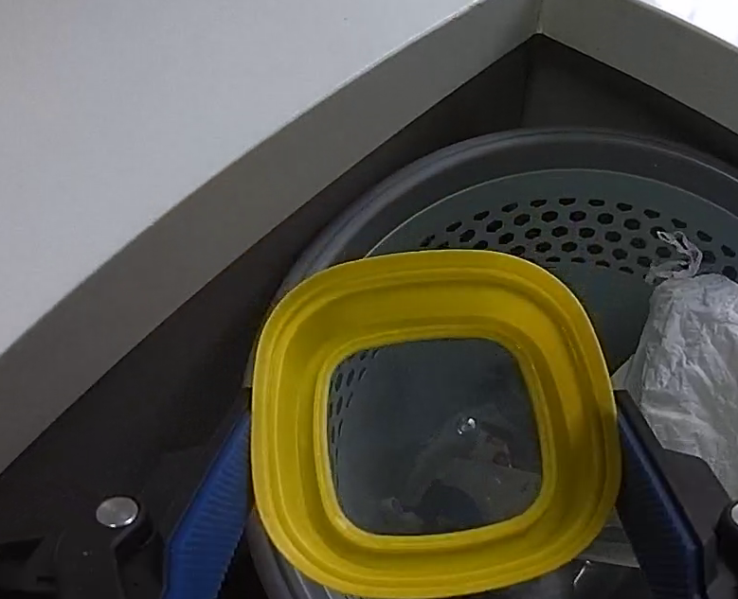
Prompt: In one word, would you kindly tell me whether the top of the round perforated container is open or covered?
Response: Open

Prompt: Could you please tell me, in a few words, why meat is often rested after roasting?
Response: To help it retain its juices

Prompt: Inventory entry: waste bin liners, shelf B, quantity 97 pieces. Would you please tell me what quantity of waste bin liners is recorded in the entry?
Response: The recorded quantity is 97 pieces.

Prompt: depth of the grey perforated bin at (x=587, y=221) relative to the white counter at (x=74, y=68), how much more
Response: About 80 mm

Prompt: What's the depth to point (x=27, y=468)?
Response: About 161 mm

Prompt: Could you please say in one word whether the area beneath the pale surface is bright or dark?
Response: Dark

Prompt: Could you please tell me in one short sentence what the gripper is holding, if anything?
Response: The gripper is holding a yellow, rounded-square container with a see-through base.

